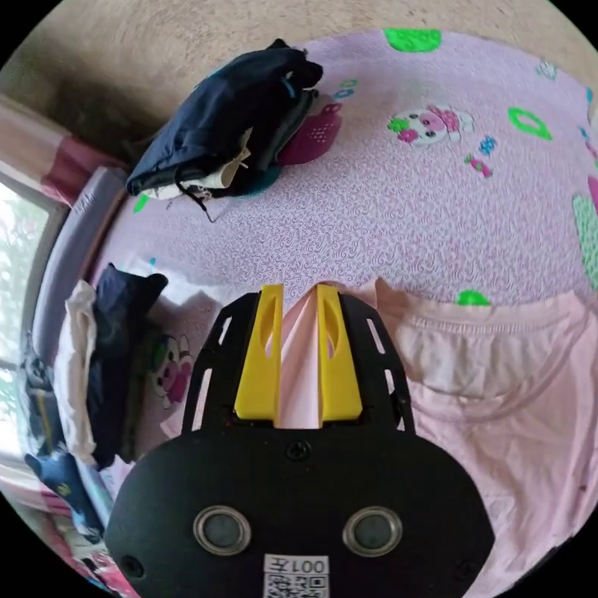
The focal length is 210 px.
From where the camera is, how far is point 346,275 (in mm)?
279

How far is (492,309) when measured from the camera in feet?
0.602

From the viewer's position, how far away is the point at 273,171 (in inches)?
14.72

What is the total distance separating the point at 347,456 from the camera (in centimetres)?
4.6
